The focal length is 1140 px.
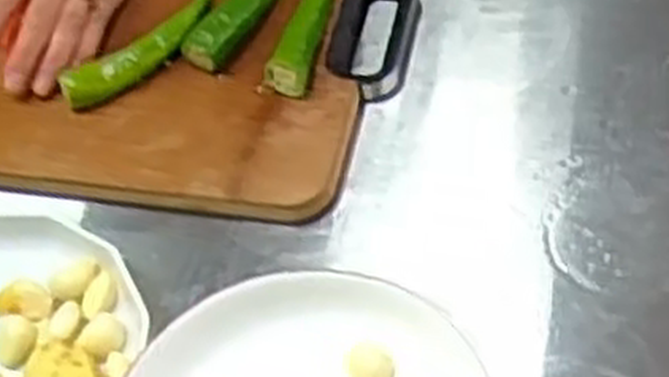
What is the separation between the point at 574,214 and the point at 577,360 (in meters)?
0.09

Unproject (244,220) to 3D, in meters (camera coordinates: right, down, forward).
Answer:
(-0.054, 0.020, 0.690)

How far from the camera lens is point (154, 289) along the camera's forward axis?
2.199 feet

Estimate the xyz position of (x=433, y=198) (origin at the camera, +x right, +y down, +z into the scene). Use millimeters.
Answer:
(61, 6, 696)

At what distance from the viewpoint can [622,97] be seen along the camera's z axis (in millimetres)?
712

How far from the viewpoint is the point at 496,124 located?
0.71 meters

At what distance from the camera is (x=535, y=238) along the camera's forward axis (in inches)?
26.44

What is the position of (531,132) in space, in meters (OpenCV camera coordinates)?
(0.122, -0.035, 0.704)

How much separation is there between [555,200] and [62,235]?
11.57 inches

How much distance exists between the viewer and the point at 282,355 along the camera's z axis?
0.60 meters

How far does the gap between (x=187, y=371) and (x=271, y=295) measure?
0.06m

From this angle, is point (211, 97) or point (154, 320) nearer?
point (154, 320)

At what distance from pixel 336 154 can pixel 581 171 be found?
148 millimetres

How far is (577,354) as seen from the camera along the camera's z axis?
2.002 feet

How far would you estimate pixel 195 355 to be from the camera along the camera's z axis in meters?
0.59

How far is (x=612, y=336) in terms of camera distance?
61.5cm

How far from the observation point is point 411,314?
0.61 metres

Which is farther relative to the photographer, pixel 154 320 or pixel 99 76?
pixel 99 76

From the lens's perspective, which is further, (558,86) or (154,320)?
(558,86)

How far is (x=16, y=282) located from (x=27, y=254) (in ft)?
0.07

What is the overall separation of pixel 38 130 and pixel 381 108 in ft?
0.72
